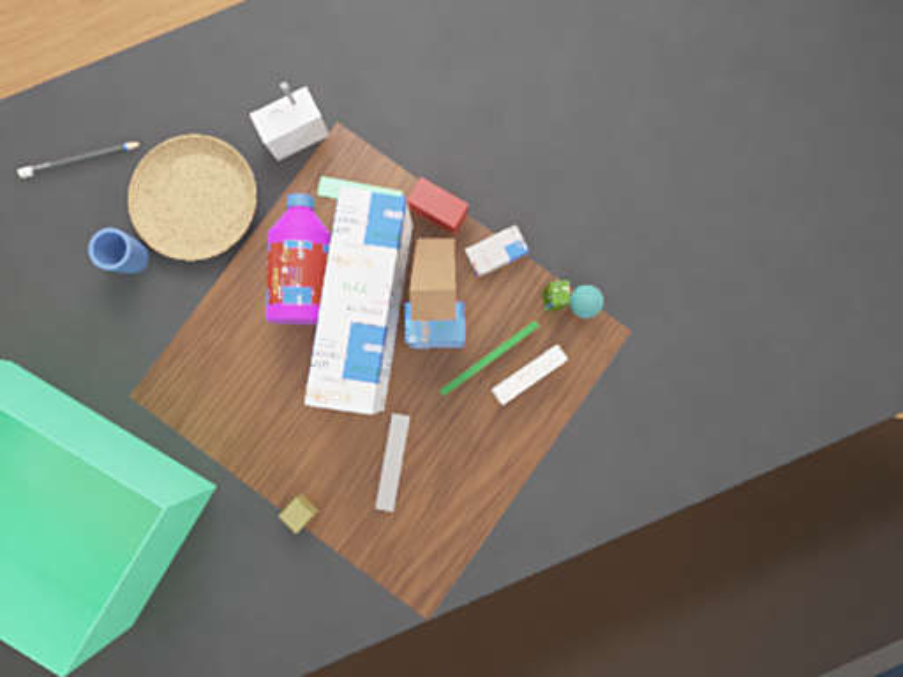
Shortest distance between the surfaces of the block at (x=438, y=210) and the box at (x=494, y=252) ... 2.5 cm
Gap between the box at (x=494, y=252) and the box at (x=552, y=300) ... 4.7 cm
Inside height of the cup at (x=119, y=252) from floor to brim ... 4.8 cm
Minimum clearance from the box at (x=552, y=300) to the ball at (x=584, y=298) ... 0.8 cm
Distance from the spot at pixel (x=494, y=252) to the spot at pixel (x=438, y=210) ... 8.0 cm
